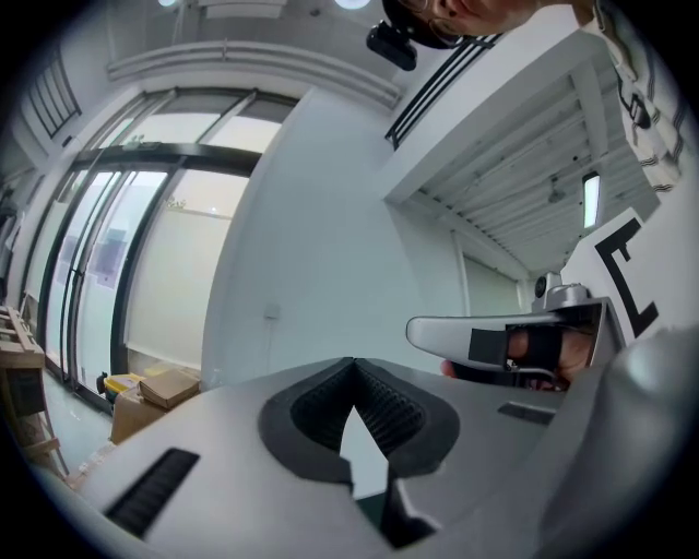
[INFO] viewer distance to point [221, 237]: 111.0 cm
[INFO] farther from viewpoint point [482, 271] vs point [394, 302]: point [482, 271]
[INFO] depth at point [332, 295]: 107.0 cm
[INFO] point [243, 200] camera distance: 93.2 cm
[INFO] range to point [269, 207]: 101.6 cm
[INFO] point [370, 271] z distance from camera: 123.9 cm
